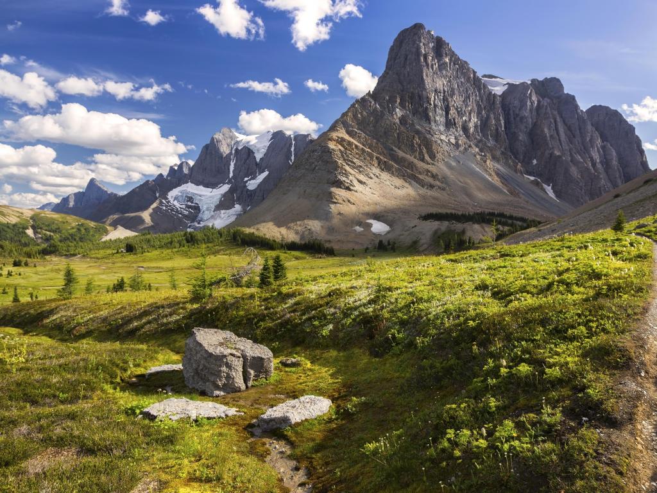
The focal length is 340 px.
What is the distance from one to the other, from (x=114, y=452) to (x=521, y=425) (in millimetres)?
11709

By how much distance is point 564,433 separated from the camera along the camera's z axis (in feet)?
27.3

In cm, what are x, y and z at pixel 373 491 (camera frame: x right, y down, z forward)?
(122, 658, 918)

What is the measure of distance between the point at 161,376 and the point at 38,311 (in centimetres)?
4525

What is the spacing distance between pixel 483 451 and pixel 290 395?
10.2 meters

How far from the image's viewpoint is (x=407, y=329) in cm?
1925

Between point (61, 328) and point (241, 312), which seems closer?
point (241, 312)

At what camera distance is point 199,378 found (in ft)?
57.8

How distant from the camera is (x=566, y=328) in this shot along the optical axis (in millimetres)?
12719

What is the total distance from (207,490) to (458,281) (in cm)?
1935

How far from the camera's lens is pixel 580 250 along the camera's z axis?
2578cm

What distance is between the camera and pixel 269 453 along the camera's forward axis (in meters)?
12.0

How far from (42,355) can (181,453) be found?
55.4ft

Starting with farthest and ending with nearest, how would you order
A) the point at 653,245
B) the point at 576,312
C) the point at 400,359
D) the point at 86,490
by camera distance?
the point at 653,245
the point at 400,359
the point at 576,312
the point at 86,490

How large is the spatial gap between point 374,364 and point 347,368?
5.35 feet

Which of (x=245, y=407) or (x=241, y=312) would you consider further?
(x=241, y=312)

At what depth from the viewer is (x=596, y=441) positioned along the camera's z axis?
7.82 metres

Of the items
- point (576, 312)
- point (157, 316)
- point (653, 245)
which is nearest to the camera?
point (576, 312)

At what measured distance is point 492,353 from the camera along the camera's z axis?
1297 cm

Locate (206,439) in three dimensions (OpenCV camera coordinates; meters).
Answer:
(-4.33, 6.83, 12.10)

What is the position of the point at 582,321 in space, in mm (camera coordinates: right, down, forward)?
(9446, 2775, 12688)

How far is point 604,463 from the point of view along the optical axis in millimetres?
7336

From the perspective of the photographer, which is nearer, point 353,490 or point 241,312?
point 353,490
